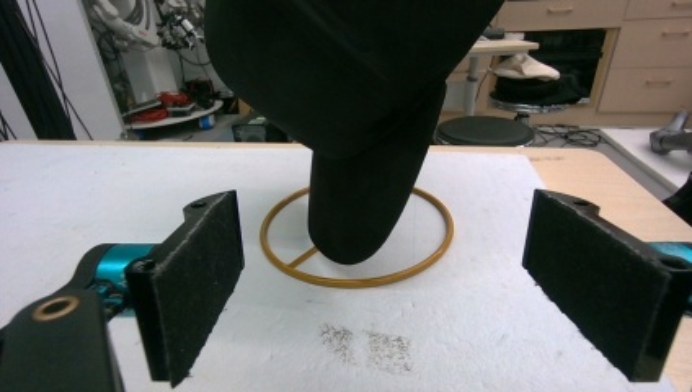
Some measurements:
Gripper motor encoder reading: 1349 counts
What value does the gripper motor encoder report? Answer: The gripper motor encoder reports 1349 counts.
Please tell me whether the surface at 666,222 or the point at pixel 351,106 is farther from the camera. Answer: surface at 666,222
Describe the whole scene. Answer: A gripper with two black jaws and teal parts is open over a white work surface. Between the jaws is a gold-coloured ring, with a large dark shape in front of it reaching down from the top of the view. Behind the table are robotic equipment, a stool, cables and wooden drawers.
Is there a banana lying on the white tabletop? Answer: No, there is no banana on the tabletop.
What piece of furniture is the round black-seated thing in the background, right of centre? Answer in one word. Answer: Stool
